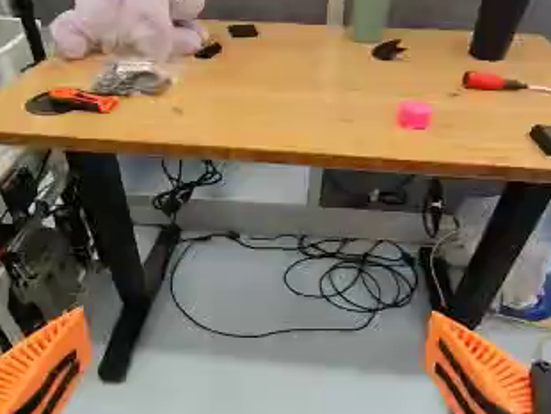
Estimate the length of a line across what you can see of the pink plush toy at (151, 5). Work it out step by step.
Actual span ≈ 24.4 cm
Endpoints: (75, 5), (203, 5)
Span in pixels = 203 − 75 = 128 px
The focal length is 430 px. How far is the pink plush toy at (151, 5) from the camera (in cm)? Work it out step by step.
Distance from the camera = focal length × actual span / span in pixels = 430 × 24.4 / 128 = 82.0 cm
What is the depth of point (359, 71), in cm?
80.9
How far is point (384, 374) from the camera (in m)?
1.106
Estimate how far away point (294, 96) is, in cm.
71.9
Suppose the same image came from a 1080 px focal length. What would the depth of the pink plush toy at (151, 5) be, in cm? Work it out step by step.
Distance from the camera = focal length × actual span / span in pixels = 1080 × 24.4 / 128 = 205.9 cm
